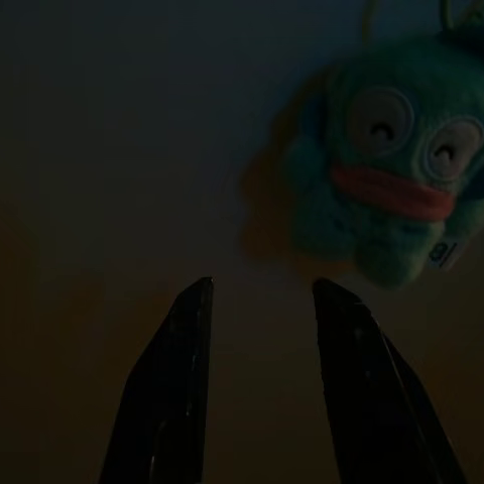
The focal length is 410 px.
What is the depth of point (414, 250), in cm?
16.3
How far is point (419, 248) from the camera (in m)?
0.16
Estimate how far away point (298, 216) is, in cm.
18.0
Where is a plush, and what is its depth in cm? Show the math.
Pixel: (403, 171)
Edge pixels: (348, 259), (463, 21)
Size in pixels = √((463 - 348)² + (259 - 21)²) = 264 px
Actual size ≈ 10.0 cm
Depth = focal length × actual size / size in pixels = 410 × 10.0 / 264 = 15.5 cm
